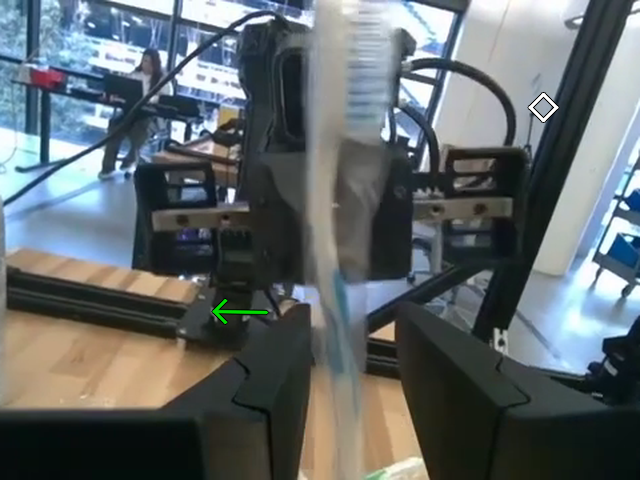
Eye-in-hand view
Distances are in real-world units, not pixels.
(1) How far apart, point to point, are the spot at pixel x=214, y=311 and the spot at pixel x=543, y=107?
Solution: 13.3 feet
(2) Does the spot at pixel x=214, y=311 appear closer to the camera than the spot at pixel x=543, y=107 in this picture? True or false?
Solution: true
